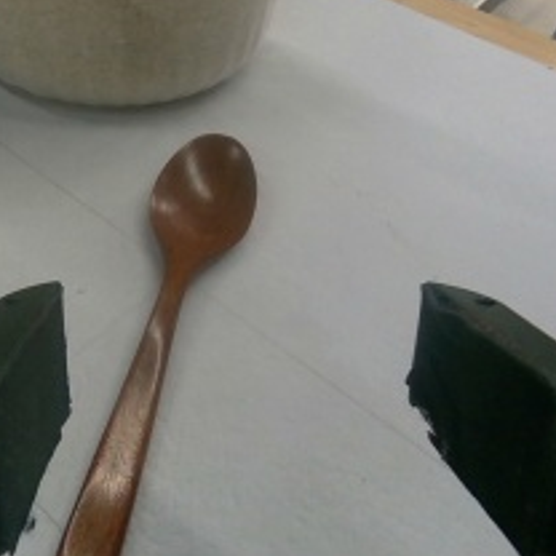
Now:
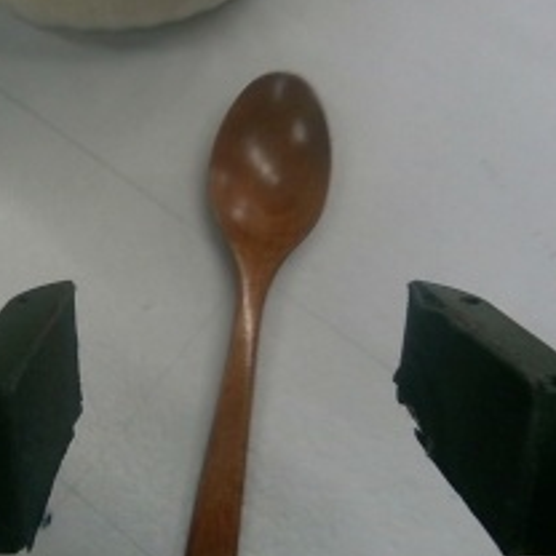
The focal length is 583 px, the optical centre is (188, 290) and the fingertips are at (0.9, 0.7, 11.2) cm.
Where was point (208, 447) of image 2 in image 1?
[114, 409]
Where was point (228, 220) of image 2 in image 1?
[163, 233]
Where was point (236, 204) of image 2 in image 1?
[172, 223]
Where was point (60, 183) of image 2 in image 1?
[23, 198]
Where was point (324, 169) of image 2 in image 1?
[250, 207]
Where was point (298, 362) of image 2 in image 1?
[213, 349]
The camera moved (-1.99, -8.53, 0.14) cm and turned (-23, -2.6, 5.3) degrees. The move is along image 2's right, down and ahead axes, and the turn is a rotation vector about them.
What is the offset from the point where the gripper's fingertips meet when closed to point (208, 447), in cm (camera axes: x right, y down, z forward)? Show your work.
In image 1: (114, 409)
Lens distortion: small
Corrected for the turn = (114, 409) rotated by (23, 2.6, -5.3) degrees = (141, 177)
Shift in y = 177 - 447 = -270 px
Pixels from centre = 177 - 290 = -113 px
Depth = (focal length * move down - pixels from centre * move ahead) / shift = (583 * (-8.53) - (-113) * 0.14) / (-270) = (-4972.99 - (-15.82)) / (-270) = -4957.17 / (-270) = 18.4 cm
Right of the camera = (x - centre x) * depth / focal length = (208 - 188) * 18.4 / 583 = 0.6 cm
Down from the camera = (y - centre y) * depth / focal length = (447 - 290) * 18.4 / 583 = 5.0 cm
From the fingertips = (right, down, depth) - fingertips = (0.6, 5.0, 18.4) - (0.9, 0.7, 11.2) = (-0.3, 4.3, 7.2) cm
Between the fingers? no
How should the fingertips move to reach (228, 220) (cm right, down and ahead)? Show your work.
In image 1: (163, 233)
Lens distortion: small
Corrected for the turn = (163, 233) rotated by (23, 2.6, -5.3) degrees = (171, -25)
Shift in y = -25 - 220 = -245 px
Pixels from centre = -25 - 290 = -315 px
Depth = (focal length * move down - pixels from centre * move ahead) / shift = (583 * (-8.53) - (-315) * 0.14) / (-245) = (-4972.99 - (-44.1)) / (-245) = -4928.89 / (-245) = 20.1 cm
Right of the camera = (x - centre x) * depth / focal length = (228 - 188) * 20.1 / 583 = 1.4 cm
Down from the camera = (y - centre y) * depth / focal length = (220 - 290) * 20.1 / 583 = -2.4 cm
From the fingertips = (right, down, depth) - fingertips = (1.4, -2.4, 20.1) - (0.9, 0.7, 11.2) = (0.5, -3.1, 8.9) cm
Between the fingers? no
